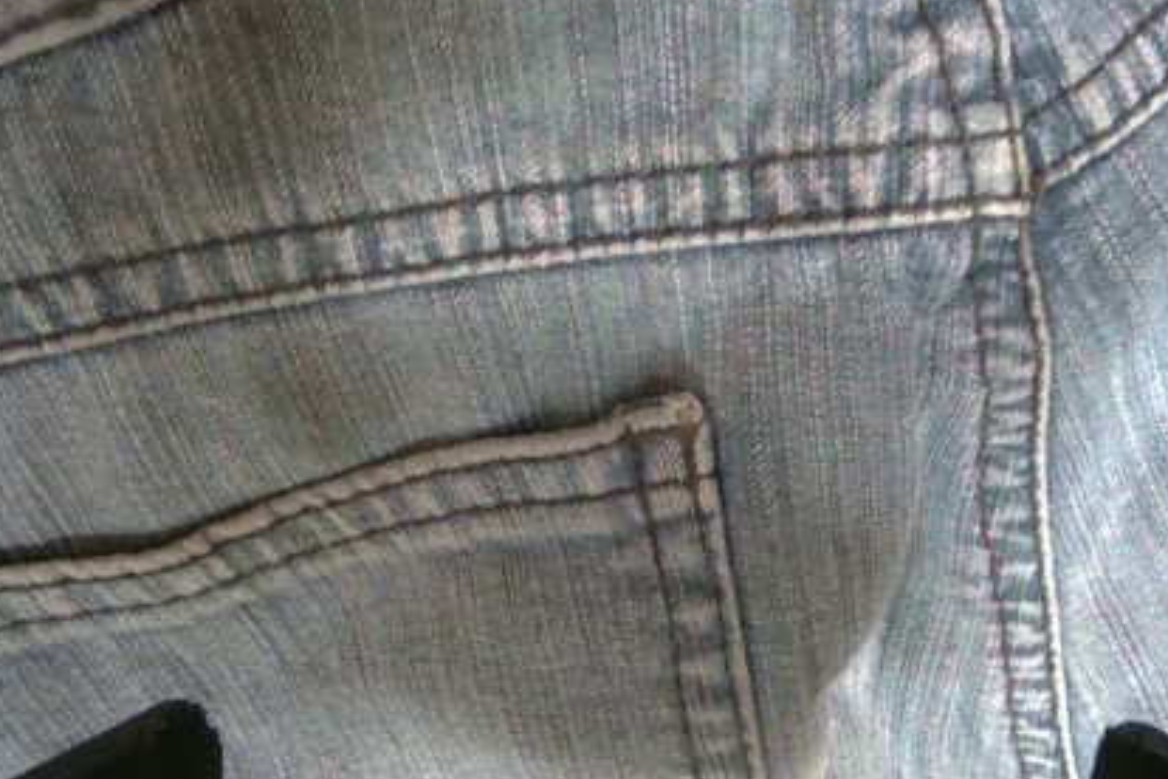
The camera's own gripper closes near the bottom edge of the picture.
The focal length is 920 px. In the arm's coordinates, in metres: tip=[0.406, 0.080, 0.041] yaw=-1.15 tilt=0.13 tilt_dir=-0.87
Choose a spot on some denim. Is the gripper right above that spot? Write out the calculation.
Denim: at (692, 371)
Spot straight below the gripper: (616, 523)
Offset right in the picture ≈ 0.011 m
Offset up in the picture ≈ 0.025 m
Picture right, in the arm's axes = (cos(yaw), sin(yaw)) = (cos(-1.15), sin(-1.15)) = (0.408, -0.913)
Picture up, in the arm's axes = (-sin(yaw), cos(yaw)) = (0.913, 0.408)
Move = offset right * picture right + offset up * picture up = 0.011 * (0.408, -0.913) + 0.025 * (0.913, 0.408) = (0.027, 0.000) m
Target = tip + move = (0.406, 0.080) + (0.027, 0.000) = (0.433, 0.080) m
Distance to move = sqrt(0.027^2 + 0.000^2) = 0.027 m
Lined up (within 0.02 m)? 0.027 >= 0.02, so no
